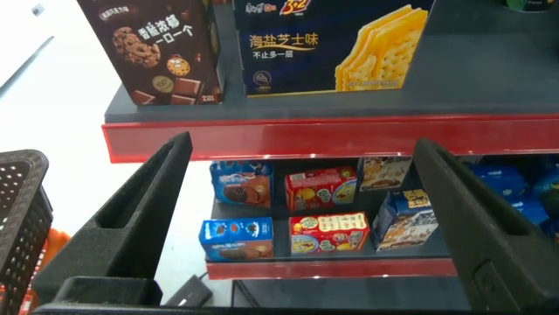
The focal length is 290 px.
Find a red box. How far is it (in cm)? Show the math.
Location: (319, 188)
Endpoints: (285, 192), (356, 184)
Size in the image = √((356 - 285)² + (192 - 184)²) = 71 px
Real size ≈ 15.0 cm
Distance from the camera = focal length × real size / size in the image = 290 × 15.0 / 71 = 61.3 cm
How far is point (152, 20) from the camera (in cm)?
20.9
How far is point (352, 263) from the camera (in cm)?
57.1
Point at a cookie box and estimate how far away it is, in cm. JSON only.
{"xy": [404, 223], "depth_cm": 50.2}
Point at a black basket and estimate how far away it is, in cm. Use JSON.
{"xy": [26, 213], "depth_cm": 27.3}
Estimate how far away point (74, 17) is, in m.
2.265
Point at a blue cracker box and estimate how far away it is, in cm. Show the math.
Location: (236, 239)
Endpoints: (200, 241), (272, 237)
Size in the image = √((272 - 200)² + (241 - 237)²) = 72 px
Real size ≈ 13.0 cm
Distance from the camera = focal length × real size / size in the image = 290 × 13.0 / 72 = 52.4 cm
